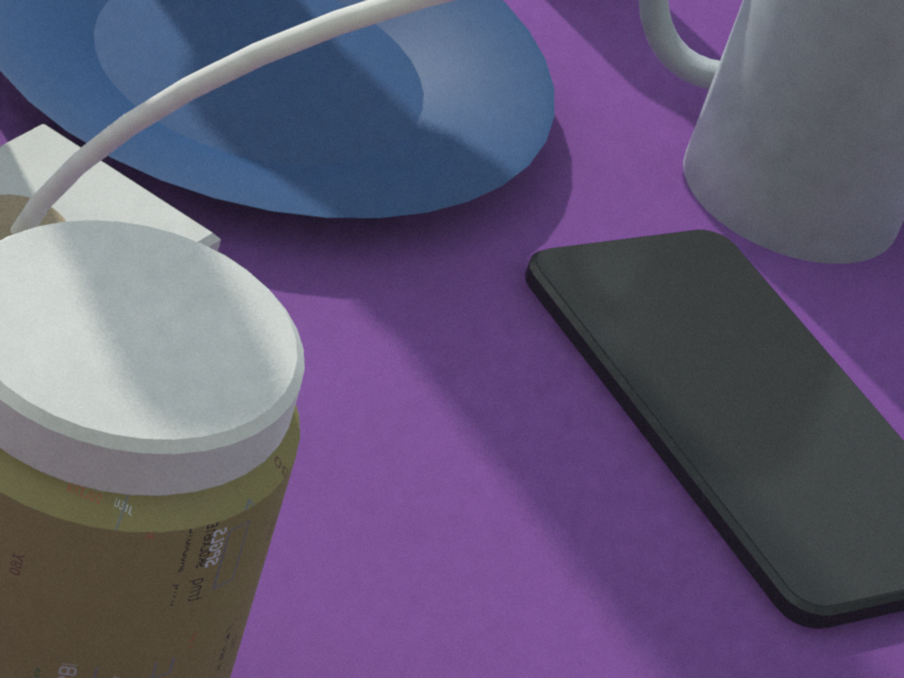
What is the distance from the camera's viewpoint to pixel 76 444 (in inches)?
20.71

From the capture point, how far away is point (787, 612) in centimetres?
73.0

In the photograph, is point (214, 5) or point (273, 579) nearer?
point (273, 579)

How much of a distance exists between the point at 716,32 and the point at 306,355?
26.8 cm

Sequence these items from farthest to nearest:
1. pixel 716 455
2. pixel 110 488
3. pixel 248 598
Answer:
pixel 716 455 > pixel 248 598 > pixel 110 488

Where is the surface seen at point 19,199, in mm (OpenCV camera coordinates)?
(-116, -37, 734)

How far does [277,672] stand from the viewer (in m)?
0.669

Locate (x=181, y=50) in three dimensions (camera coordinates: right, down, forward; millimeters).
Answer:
(-86, -91, 864)

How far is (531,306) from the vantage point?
0.813 metres

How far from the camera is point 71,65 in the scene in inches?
32.73

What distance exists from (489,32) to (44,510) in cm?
40.5

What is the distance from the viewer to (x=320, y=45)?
888 millimetres

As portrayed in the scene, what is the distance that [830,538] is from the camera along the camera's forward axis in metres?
0.751

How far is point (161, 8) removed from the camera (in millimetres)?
881

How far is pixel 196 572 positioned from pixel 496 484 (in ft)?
0.670

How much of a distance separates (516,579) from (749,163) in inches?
7.88

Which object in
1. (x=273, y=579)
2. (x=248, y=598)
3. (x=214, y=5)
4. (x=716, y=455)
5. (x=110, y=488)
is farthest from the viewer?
(x=214, y=5)

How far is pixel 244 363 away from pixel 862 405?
0.980ft

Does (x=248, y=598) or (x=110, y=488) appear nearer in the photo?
(x=110, y=488)

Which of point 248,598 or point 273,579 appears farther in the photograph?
point 273,579

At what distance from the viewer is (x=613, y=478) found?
76.0 centimetres

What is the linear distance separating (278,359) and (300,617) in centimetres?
14.4

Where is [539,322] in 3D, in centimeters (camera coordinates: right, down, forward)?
(2.6, -0.5, 80.8)
